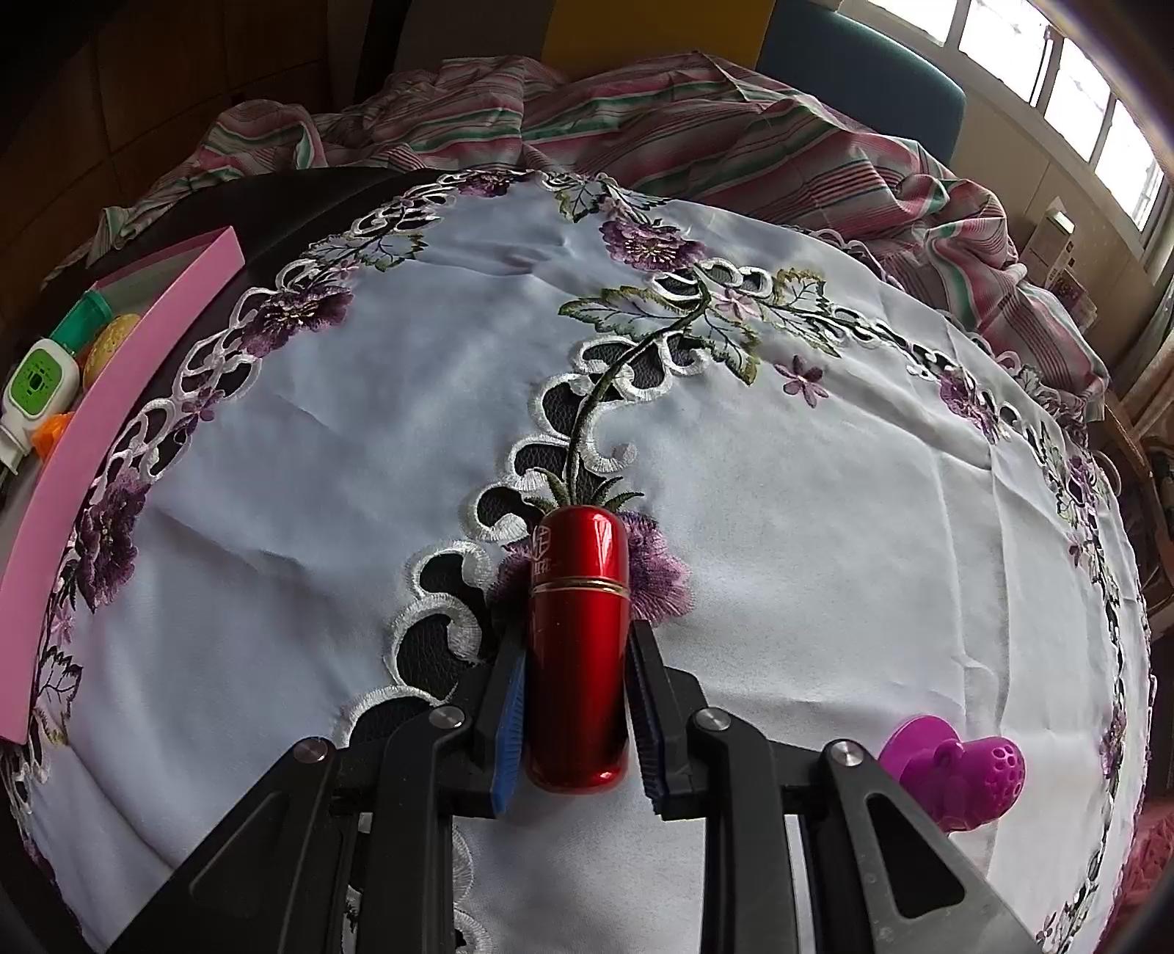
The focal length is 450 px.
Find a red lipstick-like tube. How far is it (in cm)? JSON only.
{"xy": [580, 607], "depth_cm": 10.2}
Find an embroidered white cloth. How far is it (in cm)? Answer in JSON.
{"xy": [894, 541], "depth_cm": 15.1}
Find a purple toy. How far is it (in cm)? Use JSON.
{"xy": [927, 756], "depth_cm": 10.3}
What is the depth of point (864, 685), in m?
0.121
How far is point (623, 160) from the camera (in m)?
0.386
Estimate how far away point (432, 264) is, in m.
0.200
